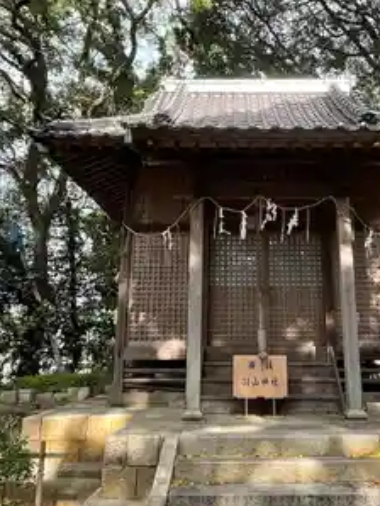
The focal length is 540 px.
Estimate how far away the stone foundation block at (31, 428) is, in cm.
615.8
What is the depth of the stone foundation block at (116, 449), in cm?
515.2
